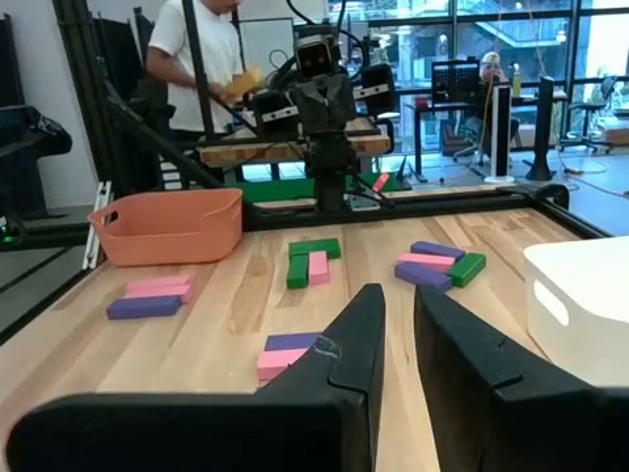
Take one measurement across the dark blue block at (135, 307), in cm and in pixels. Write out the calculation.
True size ≈ 8.2 cm
Edges: (106, 310), (179, 305)
Apparent size = √((179 - 106)² + (310 - 305)²) = 73 px
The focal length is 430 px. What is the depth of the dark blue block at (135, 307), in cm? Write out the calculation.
Depth = focal length · true size / apparent size = 430 · 8.2 / 73 = 48.3 cm
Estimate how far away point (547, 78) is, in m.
4.049
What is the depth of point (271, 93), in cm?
54.8
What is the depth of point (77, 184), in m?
3.789
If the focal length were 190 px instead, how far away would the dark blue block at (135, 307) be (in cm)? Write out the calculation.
Depth = focal length · true size / apparent size = 190 · 8.2 / 73 = 21.3 cm
